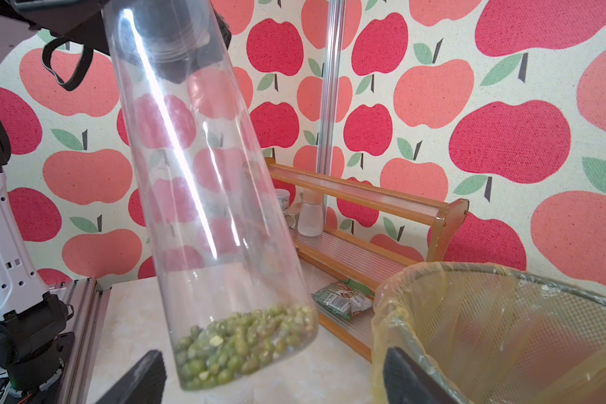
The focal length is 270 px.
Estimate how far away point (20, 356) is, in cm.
38.4
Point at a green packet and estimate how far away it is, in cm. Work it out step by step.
Location: (339, 299)
Edges: (320, 289), (362, 311)
Size in pixels = √((362 − 320)² + (311 − 289)²) = 47 px
Physical size ≈ 11.0 cm
Depth = focal length × physical size ÷ size in pixels = 270 × 11.0 ÷ 47 = 63.2 cm
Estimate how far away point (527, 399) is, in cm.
30.1
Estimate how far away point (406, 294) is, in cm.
26.8
